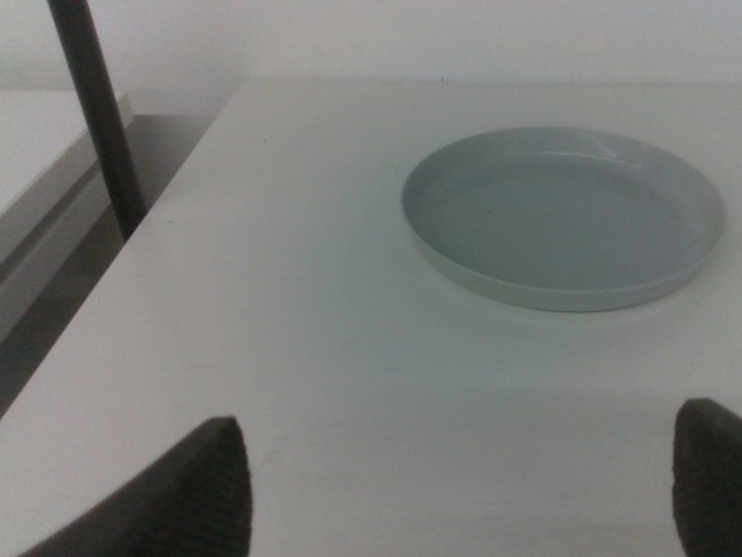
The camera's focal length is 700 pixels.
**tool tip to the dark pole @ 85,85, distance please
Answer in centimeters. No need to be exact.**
That's about 37 centimeters.

